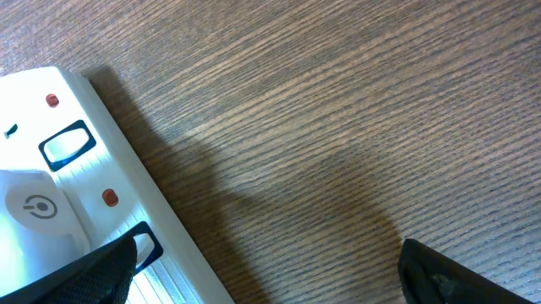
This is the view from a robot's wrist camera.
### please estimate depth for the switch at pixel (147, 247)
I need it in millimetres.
The switch at pixel (147, 247) sits about 103 millimetres away.

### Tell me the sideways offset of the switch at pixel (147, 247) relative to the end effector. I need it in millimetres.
Should be 45 millimetres left.

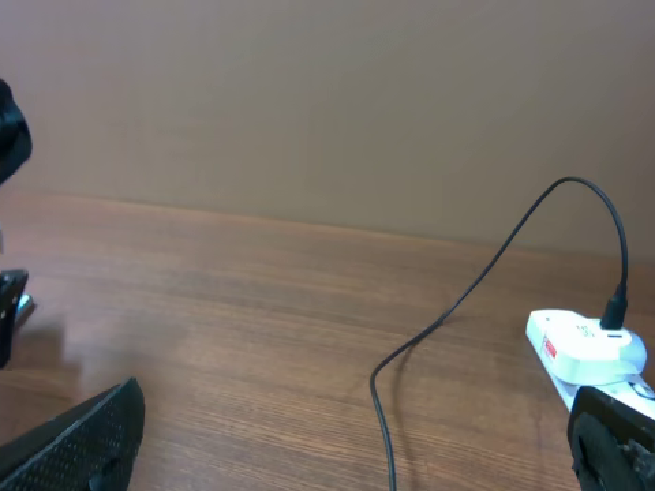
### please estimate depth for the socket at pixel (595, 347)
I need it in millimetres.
The socket at pixel (595, 347) sits about 329 millimetres away.

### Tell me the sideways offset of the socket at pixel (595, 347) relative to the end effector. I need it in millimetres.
Should be 177 millimetres right.

